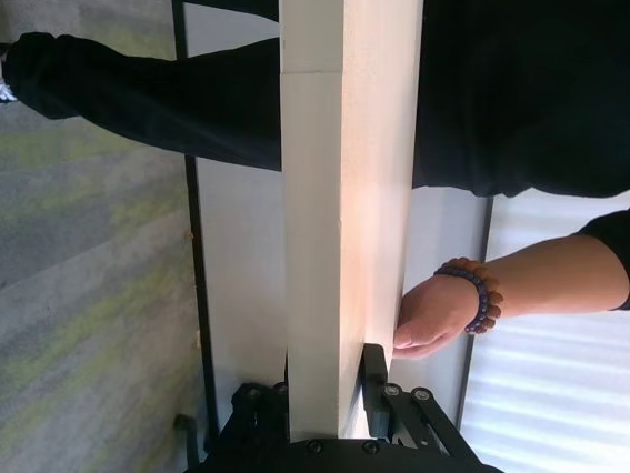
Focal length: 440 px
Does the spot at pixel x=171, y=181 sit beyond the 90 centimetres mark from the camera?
yes

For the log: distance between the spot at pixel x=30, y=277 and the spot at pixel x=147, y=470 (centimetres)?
I get 84.9 centimetres.

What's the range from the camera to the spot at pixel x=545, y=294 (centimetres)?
Maybe 45.3 centimetres.

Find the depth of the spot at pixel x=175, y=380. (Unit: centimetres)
It's 154.1 centimetres away.

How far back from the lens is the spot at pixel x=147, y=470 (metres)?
Roughly 1.422 metres.

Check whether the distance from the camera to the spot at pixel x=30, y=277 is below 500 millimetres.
no

